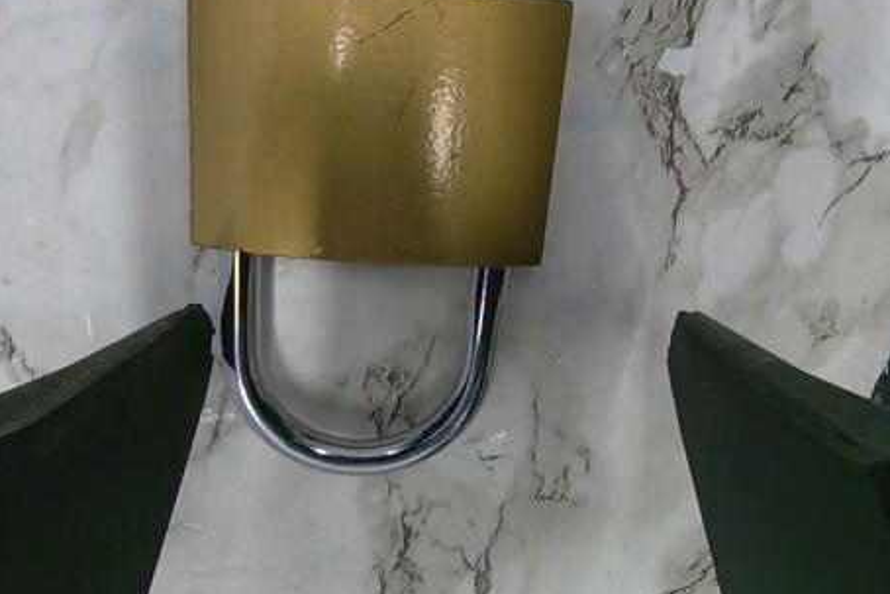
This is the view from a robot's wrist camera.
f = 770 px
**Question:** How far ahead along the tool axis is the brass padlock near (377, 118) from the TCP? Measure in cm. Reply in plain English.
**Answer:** Close to 2.0 cm.

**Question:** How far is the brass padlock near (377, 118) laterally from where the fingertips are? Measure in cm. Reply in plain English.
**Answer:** Something like 1.0 cm to the left.

